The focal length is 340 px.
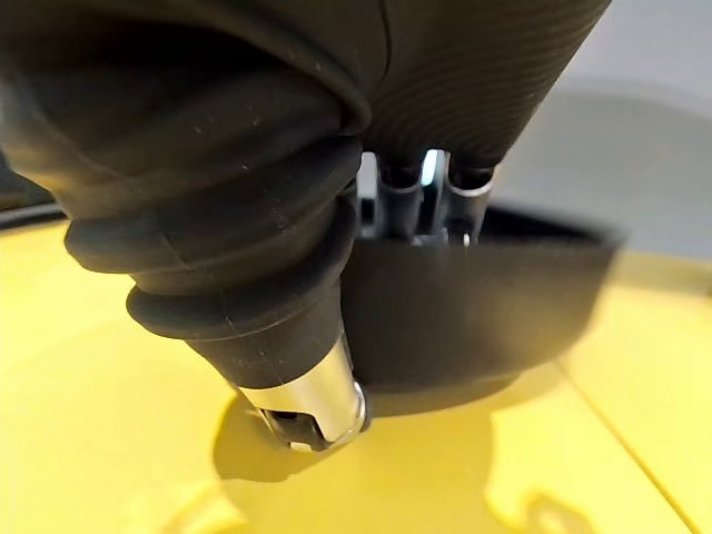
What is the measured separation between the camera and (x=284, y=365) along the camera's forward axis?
0.241 feet

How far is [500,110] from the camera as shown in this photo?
0.073m

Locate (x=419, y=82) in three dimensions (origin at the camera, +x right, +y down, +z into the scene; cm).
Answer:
(1.4, -3.8, 6.4)

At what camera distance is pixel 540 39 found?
58mm

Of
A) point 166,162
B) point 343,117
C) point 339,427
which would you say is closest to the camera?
point 166,162

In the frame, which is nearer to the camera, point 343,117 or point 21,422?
point 343,117

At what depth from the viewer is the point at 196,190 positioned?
5.1 centimetres

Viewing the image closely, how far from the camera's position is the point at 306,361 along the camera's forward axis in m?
0.077

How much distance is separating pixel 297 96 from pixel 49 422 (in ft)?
0.385

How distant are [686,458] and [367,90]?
143 mm

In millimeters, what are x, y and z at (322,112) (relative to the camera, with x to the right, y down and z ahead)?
(-5, -29, 59)

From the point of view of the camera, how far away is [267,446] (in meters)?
0.095

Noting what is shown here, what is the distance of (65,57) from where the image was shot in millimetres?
37

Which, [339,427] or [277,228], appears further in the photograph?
[339,427]

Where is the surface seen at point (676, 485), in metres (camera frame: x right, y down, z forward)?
(0.094, 0.059, 0.093)

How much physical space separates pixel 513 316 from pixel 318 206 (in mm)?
82

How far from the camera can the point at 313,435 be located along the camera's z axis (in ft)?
0.307

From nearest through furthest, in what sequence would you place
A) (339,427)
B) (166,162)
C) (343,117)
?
(166,162) < (343,117) < (339,427)

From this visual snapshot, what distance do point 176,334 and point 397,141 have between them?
67 mm

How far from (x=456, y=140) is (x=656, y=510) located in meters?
0.110

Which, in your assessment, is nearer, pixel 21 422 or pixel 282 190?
pixel 282 190

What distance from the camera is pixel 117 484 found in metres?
0.086
